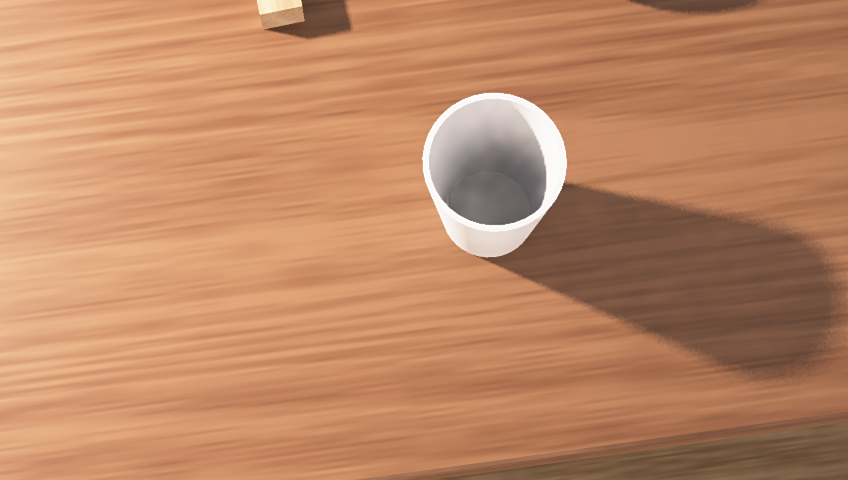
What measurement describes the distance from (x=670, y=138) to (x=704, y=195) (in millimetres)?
37

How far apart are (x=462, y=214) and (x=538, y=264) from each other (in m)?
0.049

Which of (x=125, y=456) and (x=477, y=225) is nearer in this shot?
(x=477, y=225)

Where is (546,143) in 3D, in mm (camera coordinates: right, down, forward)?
(63, -49, 1098)

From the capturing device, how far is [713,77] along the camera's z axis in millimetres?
1193

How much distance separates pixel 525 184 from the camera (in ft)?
3.822

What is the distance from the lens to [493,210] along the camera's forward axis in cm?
117.1

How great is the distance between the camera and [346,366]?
1.154 metres

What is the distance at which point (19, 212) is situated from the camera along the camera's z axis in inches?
46.24

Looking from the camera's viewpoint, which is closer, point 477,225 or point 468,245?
point 477,225

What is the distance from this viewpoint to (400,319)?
3.808 ft

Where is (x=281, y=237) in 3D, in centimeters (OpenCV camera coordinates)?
(-7.8, -0.1, 117.1)

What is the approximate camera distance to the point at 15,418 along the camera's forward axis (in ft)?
3.765

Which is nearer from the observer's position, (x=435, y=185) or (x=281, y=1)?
(x=435, y=185)

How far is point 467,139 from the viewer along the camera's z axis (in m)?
1.127

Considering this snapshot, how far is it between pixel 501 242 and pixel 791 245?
17.0 centimetres

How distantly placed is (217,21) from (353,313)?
184 millimetres
